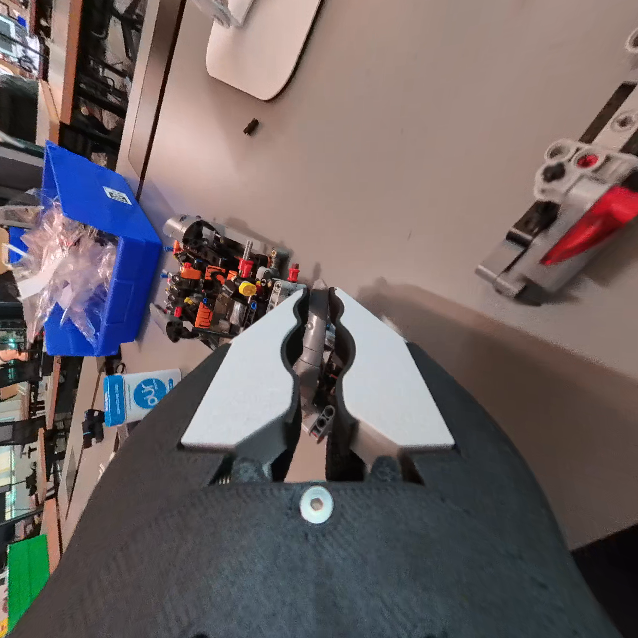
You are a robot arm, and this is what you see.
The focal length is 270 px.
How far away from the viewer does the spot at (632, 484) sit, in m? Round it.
around 0.09 m
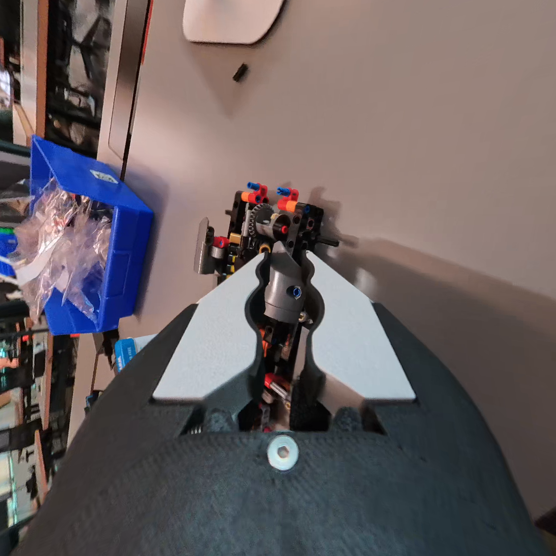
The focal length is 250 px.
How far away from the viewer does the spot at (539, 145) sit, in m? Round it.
around 0.11 m
